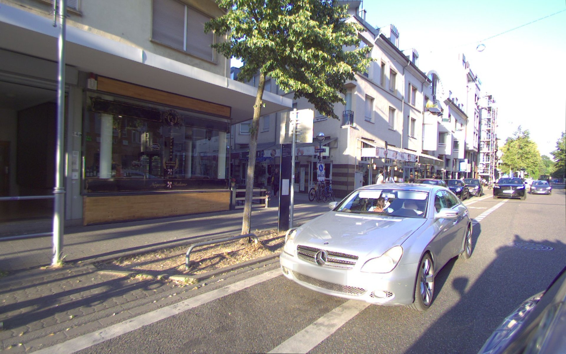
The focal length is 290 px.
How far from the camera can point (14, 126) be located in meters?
10.4

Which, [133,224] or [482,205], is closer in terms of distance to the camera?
[133,224]

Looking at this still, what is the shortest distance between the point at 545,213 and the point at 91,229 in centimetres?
1624

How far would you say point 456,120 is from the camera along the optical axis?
38534mm

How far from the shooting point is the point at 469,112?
4508 centimetres

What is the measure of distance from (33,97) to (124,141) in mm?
9209

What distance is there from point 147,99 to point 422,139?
25.8 meters

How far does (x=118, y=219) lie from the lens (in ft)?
25.3

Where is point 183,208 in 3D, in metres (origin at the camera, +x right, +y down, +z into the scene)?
(-2.99, 1.05, 9.17)

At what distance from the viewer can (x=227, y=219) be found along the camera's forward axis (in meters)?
8.87

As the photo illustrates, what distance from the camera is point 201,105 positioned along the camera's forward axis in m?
9.62

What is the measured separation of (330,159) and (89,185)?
14220mm

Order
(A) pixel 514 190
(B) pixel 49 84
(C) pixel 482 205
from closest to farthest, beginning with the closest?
(B) pixel 49 84, (C) pixel 482 205, (A) pixel 514 190

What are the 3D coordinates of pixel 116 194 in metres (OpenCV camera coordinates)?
(-4.26, 0.53, 7.65)

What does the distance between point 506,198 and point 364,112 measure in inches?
483

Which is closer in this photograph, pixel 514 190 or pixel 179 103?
pixel 179 103

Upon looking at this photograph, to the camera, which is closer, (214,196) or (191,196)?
(191,196)

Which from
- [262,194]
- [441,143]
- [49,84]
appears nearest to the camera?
[49,84]

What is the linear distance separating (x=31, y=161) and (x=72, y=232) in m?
6.91

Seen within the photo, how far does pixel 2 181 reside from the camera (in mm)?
10437

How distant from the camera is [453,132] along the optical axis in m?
33.1

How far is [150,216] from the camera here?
838cm

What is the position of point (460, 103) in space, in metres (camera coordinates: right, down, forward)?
(25.04, -9.36, 40.41)
